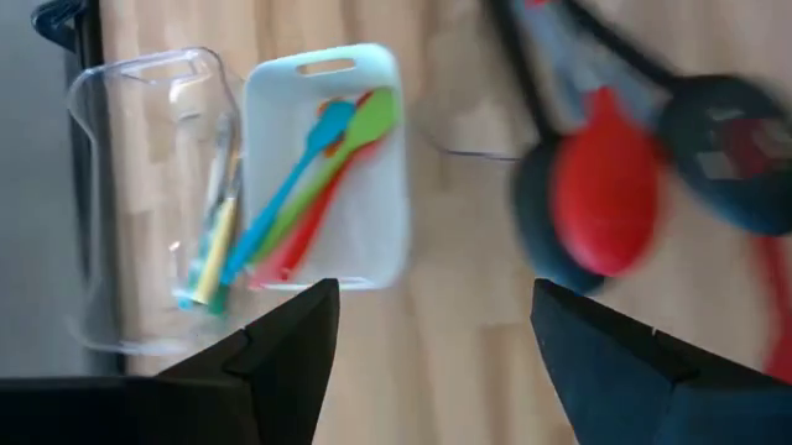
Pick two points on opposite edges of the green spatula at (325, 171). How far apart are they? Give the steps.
Actual span ≈ 18.5 cm
Edge pixels: (256, 250), (395, 95)
Apparent span = √((395 − 256)² + (250 − 95)²) = 208 px
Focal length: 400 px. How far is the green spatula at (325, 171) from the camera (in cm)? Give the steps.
Depth = focal length × actual span / apparent span = 400 × 18.5 / 208 = 35.6 cm
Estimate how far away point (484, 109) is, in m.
0.37
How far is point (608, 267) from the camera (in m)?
0.22
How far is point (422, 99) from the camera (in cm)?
38.8
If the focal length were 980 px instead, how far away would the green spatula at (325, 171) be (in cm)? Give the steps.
Depth = focal length × actual span / apparent span = 980 × 18.5 / 208 = 87.2 cm
